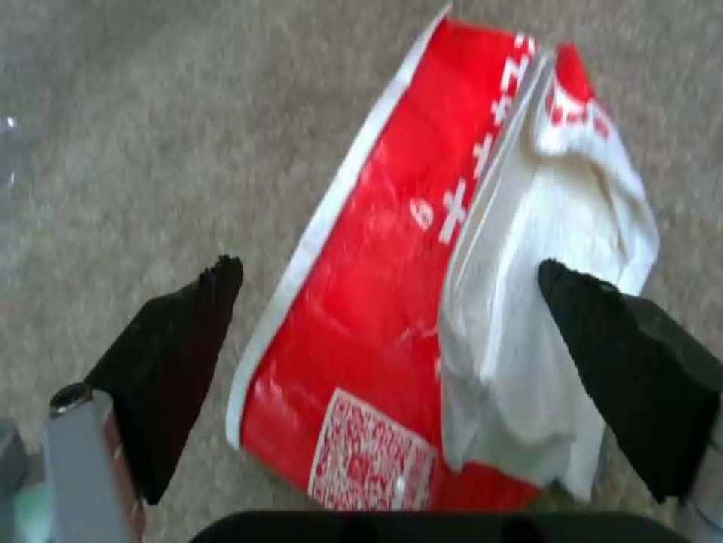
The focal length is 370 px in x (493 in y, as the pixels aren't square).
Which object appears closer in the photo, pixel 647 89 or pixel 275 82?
pixel 647 89

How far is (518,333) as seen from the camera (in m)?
0.110

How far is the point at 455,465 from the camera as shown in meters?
0.095

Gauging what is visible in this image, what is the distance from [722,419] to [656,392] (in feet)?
0.034

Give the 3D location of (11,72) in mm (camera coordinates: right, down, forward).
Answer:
(-218, -92, 226)

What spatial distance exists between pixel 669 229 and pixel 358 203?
0.374 ft

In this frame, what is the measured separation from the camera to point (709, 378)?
0.229 feet

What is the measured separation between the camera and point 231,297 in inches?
4.65

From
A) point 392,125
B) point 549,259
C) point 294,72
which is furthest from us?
point 294,72

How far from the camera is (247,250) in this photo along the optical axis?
0.509ft

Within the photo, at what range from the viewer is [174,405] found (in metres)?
0.083

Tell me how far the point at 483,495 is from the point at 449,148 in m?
0.092

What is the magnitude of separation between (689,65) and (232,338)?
0.210m

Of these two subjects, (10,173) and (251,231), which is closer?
(251,231)

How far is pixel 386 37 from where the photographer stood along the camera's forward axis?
19.0 centimetres

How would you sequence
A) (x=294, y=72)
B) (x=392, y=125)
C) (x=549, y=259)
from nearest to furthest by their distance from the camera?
(x=549, y=259) < (x=392, y=125) < (x=294, y=72)

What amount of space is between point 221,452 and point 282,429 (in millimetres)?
30

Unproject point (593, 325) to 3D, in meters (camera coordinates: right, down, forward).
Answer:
(0.060, 0.010, 0.094)

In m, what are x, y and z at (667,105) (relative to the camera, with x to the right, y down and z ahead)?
(0.127, -0.052, 0.151)

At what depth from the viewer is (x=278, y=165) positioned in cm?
16.9

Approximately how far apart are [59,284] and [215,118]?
0.091m

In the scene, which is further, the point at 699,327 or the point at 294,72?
the point at 294,72

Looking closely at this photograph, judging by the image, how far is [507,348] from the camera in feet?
0.356
